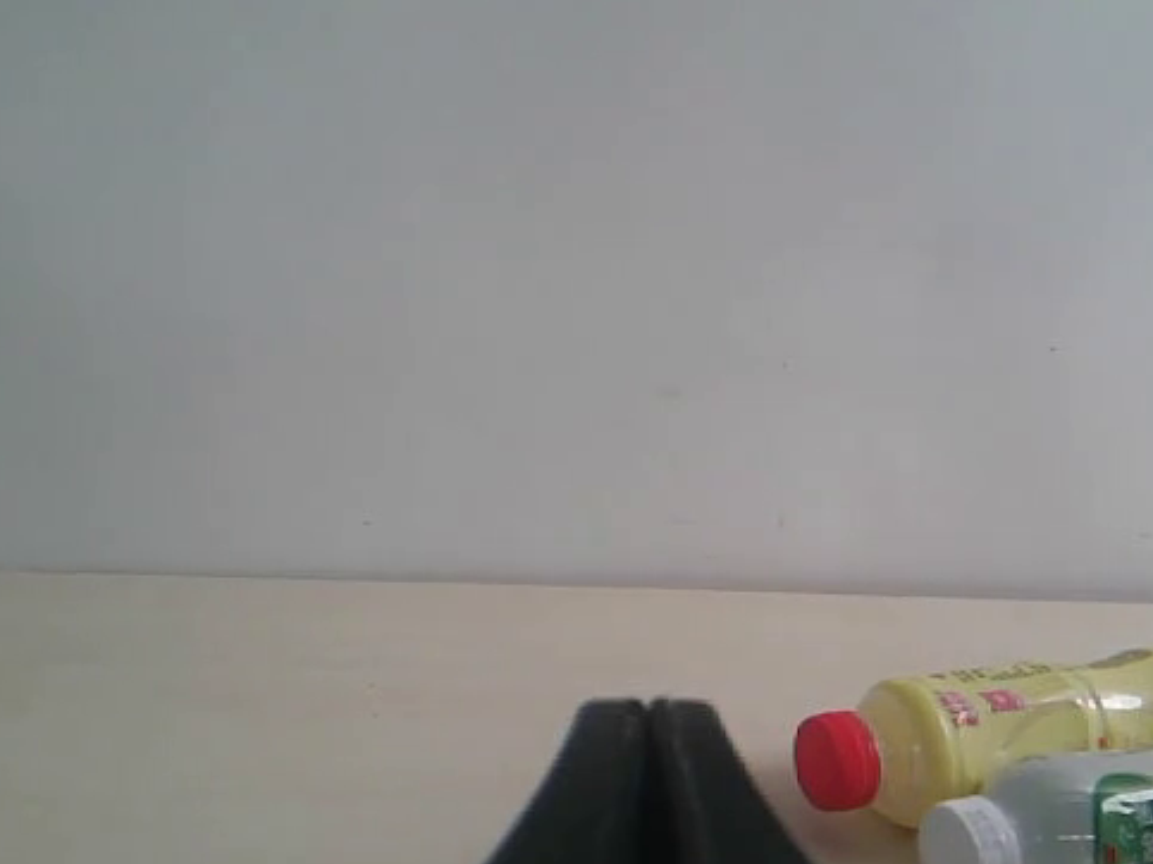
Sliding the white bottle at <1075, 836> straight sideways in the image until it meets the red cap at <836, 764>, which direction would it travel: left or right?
left
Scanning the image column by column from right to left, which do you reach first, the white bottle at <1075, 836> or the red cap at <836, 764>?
the white bottle
